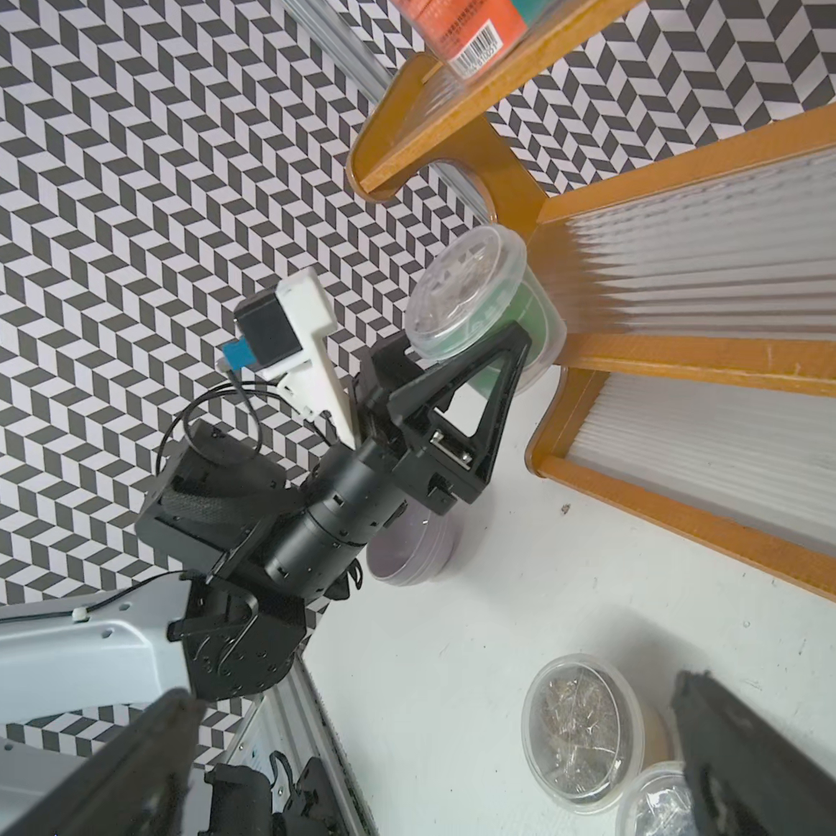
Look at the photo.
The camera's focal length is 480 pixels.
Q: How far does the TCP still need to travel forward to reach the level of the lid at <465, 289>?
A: 207 mm.
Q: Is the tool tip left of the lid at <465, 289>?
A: Yes.
